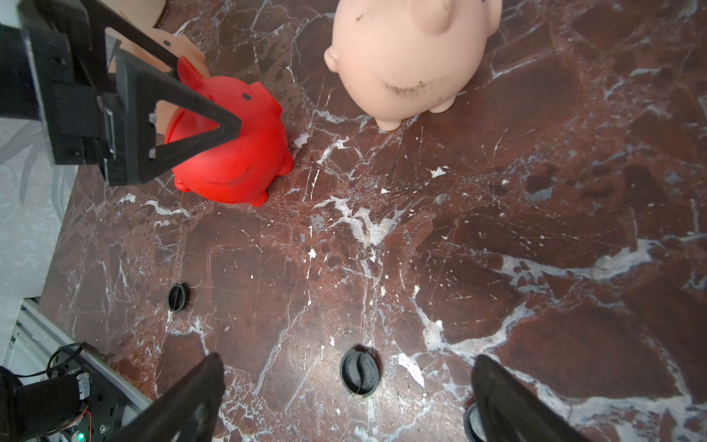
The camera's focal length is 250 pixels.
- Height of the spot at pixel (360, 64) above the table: 82 mm.
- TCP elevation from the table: 132 mm.
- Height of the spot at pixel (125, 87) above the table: 169 mm.
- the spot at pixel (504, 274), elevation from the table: 0 mm.
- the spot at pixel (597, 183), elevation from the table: 0 mm.
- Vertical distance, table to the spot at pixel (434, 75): 64 mm.
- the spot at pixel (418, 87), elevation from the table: 61 mm.
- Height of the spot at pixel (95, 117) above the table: 165 mm.
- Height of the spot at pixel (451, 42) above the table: 76 mm.
